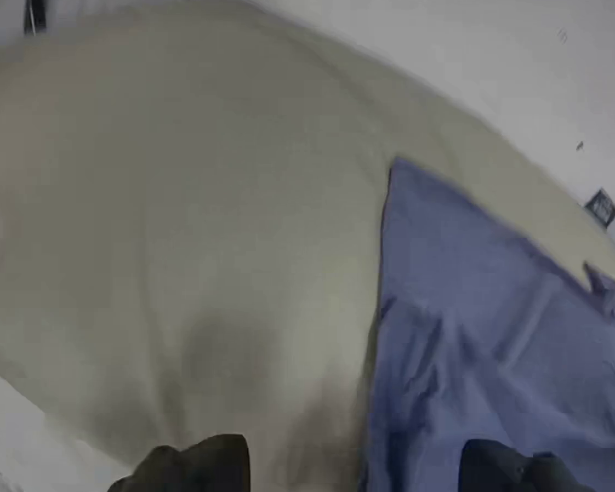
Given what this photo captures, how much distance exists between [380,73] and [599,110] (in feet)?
2.764

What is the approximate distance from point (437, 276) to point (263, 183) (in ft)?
0.551

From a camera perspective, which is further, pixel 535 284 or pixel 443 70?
pixel 443 70

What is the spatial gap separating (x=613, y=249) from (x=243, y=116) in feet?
4.141

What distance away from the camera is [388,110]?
1.619 ft

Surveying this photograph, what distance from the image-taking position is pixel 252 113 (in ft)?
1.067

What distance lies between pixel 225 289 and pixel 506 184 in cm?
55.4

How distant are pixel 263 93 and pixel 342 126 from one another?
108 mm

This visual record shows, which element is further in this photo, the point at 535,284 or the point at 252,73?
the point at 252,73

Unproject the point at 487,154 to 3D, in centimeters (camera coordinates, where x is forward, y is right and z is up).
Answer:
(60.4, 38.6, 22.2)

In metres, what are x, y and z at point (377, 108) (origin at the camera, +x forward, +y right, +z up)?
(0.473, 0.105, 0.227)

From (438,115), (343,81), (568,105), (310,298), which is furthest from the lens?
(568,105)

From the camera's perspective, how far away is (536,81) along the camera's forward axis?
0.799 metres

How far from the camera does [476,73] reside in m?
0.877

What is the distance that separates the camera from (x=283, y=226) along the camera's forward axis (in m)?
0.236

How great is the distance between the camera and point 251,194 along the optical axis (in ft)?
0.799

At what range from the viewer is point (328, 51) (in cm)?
70.8

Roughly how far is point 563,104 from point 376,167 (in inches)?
40.87

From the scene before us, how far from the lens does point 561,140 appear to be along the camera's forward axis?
87.1cm

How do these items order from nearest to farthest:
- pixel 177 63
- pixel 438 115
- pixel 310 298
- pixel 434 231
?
pixel 310 298
pixel 434 231
pixel 177 63
pixel 438 115

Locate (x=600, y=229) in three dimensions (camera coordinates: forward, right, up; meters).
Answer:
(0.857, 1.126, 0.135)

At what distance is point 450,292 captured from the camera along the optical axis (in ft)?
0.817
